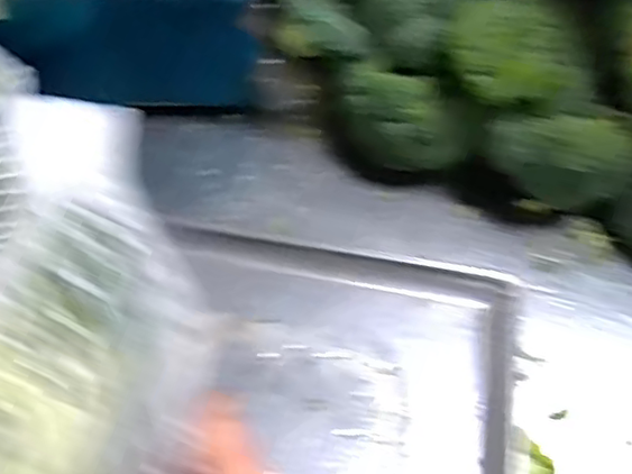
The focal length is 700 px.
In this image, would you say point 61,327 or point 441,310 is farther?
point 441,310

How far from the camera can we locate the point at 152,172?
0.652m

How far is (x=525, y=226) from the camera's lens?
0.632m

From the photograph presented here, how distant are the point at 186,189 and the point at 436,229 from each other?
0.757 ft

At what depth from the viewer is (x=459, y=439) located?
1.389 feet

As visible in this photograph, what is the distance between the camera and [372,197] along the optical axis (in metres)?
0.638

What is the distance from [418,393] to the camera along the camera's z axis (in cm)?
44.8

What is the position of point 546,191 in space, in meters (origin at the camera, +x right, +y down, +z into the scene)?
(0.192, -0.039, 0.601)

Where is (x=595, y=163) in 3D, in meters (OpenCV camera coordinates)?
(0.212, -0.056, 0.547)

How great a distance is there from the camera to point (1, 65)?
50.9 cm

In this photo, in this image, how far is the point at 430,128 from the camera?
594mm

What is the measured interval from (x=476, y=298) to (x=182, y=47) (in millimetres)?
348

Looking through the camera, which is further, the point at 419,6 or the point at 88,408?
the point at 419,6

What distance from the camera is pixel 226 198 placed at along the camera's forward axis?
2.108 ft

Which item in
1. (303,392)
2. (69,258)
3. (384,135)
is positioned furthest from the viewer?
(384,135)

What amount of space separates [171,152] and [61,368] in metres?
0.439

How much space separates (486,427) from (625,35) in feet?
1.061

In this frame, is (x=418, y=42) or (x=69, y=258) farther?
(x=418, y=42)

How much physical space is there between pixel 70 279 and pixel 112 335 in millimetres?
25

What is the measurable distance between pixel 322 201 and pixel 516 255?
0.576ft

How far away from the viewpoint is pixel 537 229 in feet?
2.067

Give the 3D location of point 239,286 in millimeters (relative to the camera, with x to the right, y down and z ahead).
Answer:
(-53, 34, 480)

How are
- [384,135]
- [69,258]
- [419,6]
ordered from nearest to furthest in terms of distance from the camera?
[69,258] → [419,6] → [384,135]
